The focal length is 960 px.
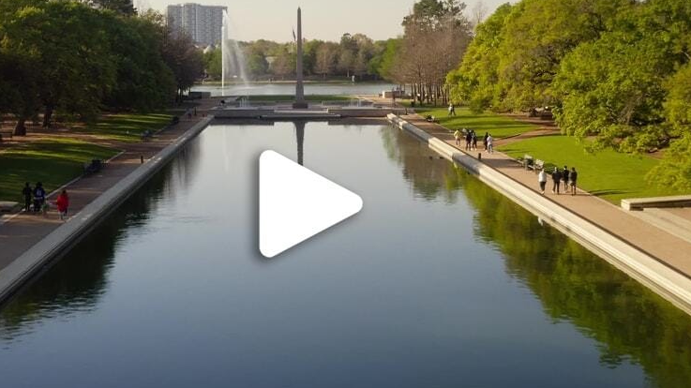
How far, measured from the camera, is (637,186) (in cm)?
4519

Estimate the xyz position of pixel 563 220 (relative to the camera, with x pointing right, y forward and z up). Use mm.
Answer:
(8738, 38610, -1073)

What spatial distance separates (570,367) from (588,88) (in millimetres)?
28880

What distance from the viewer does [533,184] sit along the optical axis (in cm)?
4819

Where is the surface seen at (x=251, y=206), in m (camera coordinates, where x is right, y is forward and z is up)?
(-4.33, 43.99, -0.59)

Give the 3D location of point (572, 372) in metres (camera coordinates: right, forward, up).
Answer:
(4.99, 21.22, -3.94)

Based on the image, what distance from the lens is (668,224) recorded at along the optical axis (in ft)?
117

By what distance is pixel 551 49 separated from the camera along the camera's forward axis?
69.3m

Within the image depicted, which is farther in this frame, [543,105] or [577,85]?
[543,105]

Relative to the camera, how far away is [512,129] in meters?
78.8

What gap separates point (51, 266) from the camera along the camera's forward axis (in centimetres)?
3071

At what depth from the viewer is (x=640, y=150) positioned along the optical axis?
43.2 m

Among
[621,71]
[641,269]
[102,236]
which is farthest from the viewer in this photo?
[621,71]

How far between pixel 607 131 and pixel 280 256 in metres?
18.6

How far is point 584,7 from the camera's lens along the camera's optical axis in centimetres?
6740

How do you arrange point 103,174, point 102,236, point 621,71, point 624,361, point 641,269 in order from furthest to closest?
point 103,174, point 621,71, point 102,236, point 641,269, point 624,361

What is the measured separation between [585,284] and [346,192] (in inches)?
522

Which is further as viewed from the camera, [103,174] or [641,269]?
[103,174]

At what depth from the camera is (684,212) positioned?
37.7m

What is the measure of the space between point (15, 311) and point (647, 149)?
29.7 meters

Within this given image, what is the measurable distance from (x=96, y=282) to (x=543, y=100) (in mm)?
48974

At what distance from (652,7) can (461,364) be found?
3094 cm

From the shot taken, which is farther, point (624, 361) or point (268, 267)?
point (268, 267)
